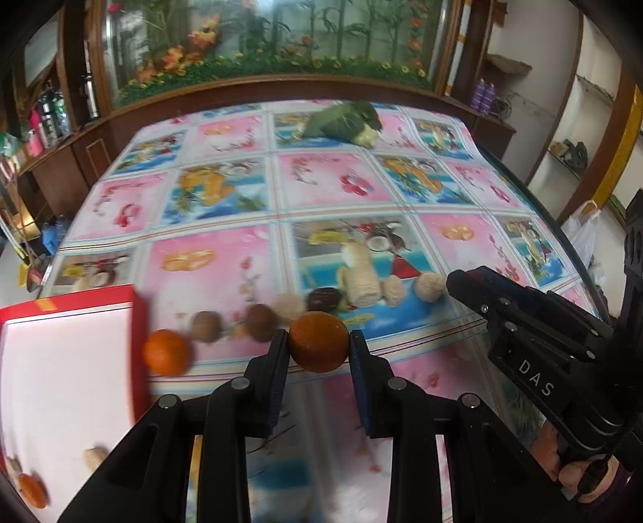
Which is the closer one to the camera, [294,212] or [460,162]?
[294,212]

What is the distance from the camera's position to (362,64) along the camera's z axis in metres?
0.906

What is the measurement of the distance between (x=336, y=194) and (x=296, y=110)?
25.7 centimetres

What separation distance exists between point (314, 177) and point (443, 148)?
0.318m

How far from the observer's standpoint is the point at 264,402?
0.072 meters

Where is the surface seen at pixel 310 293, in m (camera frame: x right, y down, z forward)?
(-0.006, 0.015, 0.176)

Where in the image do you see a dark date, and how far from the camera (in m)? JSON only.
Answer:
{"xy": [324, 299], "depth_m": 0.174}

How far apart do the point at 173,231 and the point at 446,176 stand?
0.387m

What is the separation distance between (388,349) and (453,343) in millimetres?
58

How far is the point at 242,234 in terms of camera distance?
0.223 m

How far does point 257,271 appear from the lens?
0.201 metres

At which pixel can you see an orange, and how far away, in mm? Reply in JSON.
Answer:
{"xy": [318, 343], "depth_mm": 108}

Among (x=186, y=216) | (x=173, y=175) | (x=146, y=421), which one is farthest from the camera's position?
(x=173, y=175)

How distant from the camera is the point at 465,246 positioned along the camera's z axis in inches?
9.52

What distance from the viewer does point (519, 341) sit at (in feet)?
0.239

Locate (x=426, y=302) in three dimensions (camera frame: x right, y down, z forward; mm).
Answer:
(90, 25, 195)

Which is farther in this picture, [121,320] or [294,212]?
[294,212]

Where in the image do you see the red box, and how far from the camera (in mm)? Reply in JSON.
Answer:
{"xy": [133, 298], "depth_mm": 140}

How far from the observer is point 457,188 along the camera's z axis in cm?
31.8

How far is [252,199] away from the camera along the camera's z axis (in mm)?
255

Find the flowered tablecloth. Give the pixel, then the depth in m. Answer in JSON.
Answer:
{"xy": [322, 189], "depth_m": 0.275}

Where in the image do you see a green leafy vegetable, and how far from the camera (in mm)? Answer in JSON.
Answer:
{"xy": [346, 123], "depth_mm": 336}
